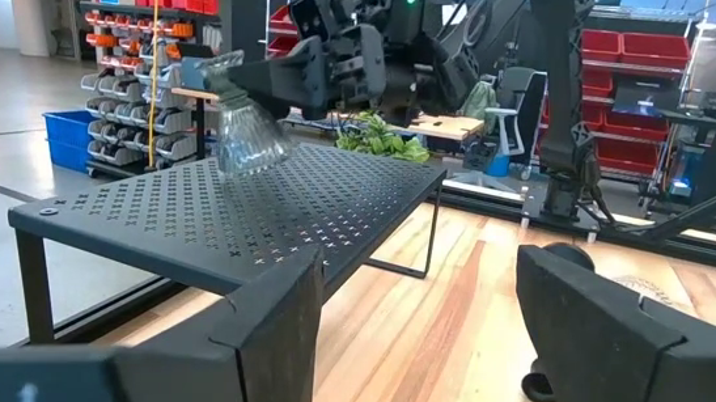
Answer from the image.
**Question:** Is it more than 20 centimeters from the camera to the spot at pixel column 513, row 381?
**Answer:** yes

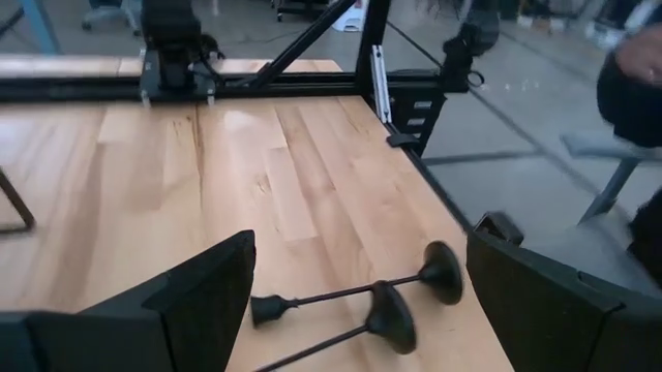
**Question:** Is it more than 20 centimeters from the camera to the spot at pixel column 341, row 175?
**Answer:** yes

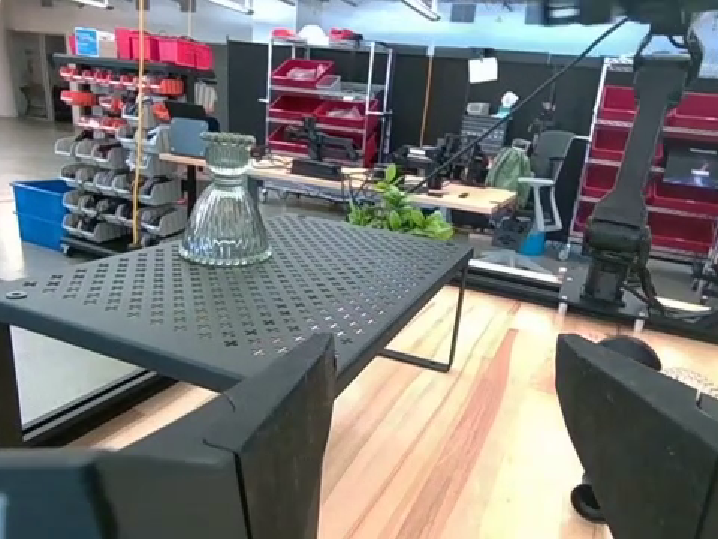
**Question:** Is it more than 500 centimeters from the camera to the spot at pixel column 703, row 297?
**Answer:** no

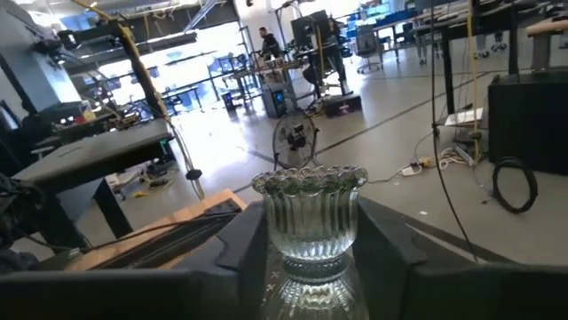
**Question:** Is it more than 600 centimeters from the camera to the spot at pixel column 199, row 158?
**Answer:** no

